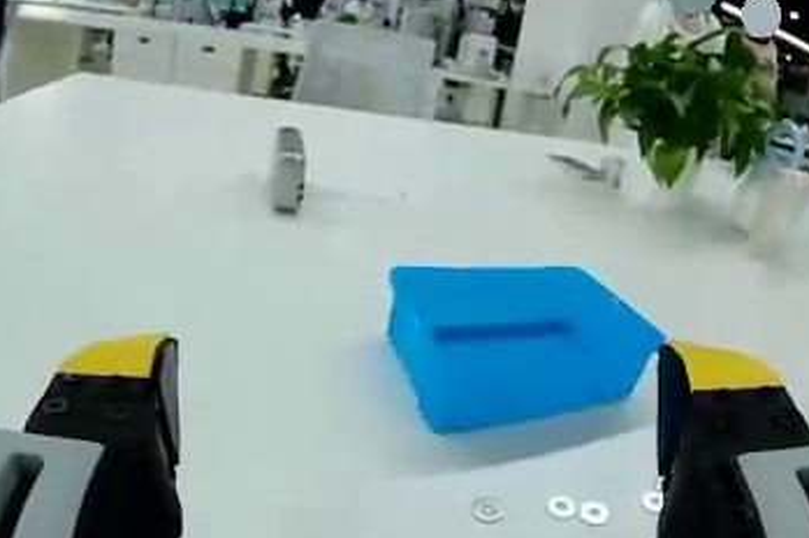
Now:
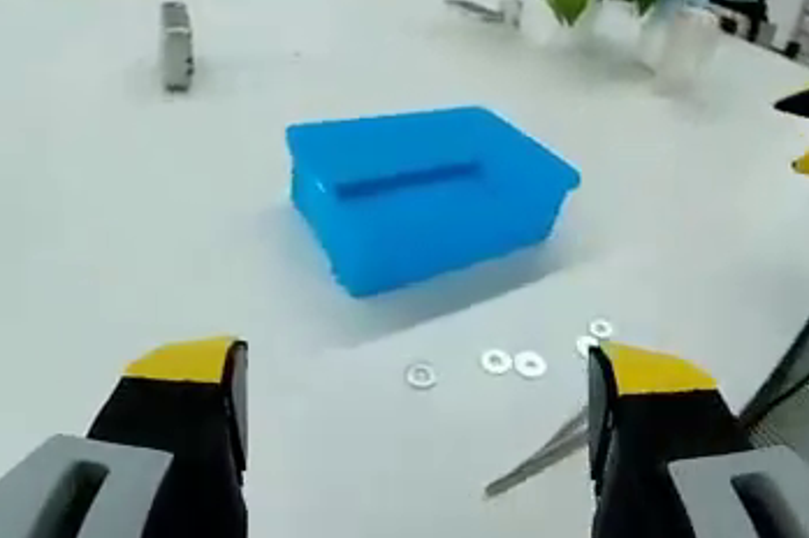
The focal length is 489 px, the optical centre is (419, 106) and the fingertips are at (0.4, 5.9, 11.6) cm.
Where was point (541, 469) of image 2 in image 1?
out of view
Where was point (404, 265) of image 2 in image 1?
[487, 409]
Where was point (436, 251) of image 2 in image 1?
[521, 400]
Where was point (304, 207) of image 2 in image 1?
[398, 344]
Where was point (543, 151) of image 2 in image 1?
[635, 316]
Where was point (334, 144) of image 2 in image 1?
[435, 289]
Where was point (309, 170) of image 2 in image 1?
[408, 310]
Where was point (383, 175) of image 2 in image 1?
[479, 323]
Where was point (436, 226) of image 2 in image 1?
[525, 376]
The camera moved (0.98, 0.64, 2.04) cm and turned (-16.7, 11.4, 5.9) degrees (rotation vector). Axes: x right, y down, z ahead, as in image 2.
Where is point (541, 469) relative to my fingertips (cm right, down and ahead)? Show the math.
In image 1: out of view, so can't triangulate
Depth ≈ 16.7 cm
Right of the camera ≈ 5.4 cm
Down from the camera ≈ 16.0 cm
From the fingertips = (right, down, depth) − fingertips = (5.4, 16.0, 16.7) − (0.4, 5.9, 11.6) = (5.0, 10.1, 5.1) cm
Between the fingers? no
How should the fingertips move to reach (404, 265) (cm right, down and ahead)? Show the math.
In image 1: (487, 409)
Lens distortion: too large to triangulate
Depth ≈ 25.9 cm
Right of the camera ≈ -0.8 cm
Down from the camera ≈ 8.7 cm
From the fingertips = (right, down, depth) − fingertips = (-0.8, 8.7, 25.9) − (0.4, 5.9, 11.6) = (-1.2, 2.8, 14.3) cm
Between the fingers? no
